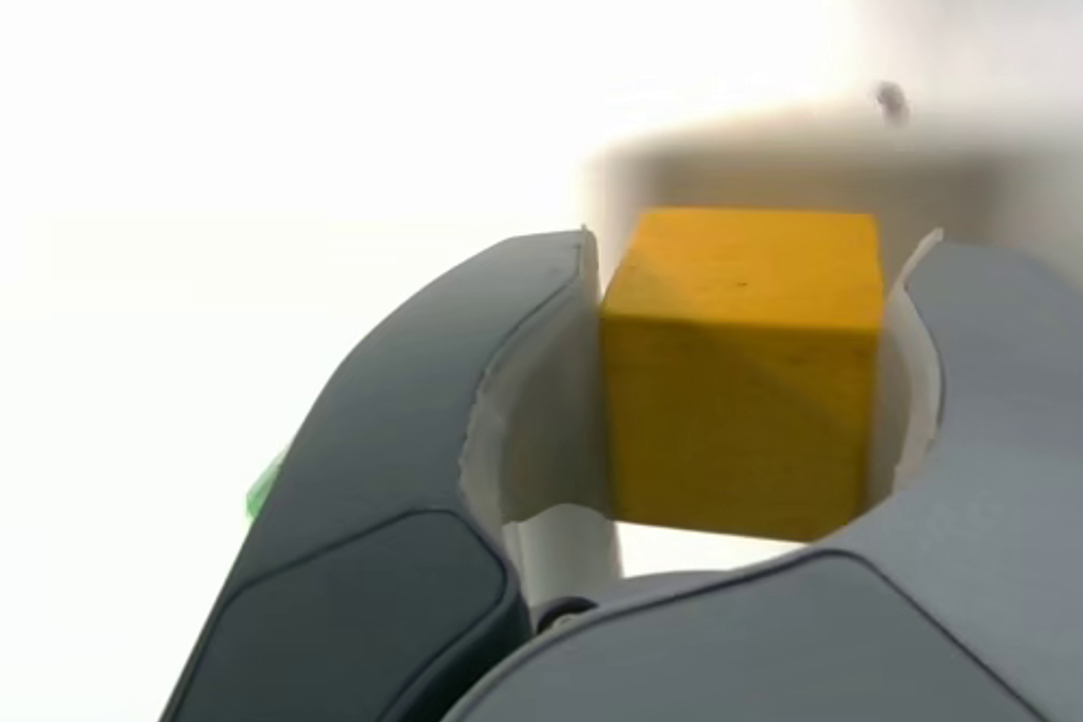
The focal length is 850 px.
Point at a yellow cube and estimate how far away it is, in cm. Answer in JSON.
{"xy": [742, 316], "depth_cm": 11.3}
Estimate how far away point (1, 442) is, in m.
0.268
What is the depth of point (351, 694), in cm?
6.2
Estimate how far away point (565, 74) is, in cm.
16.2
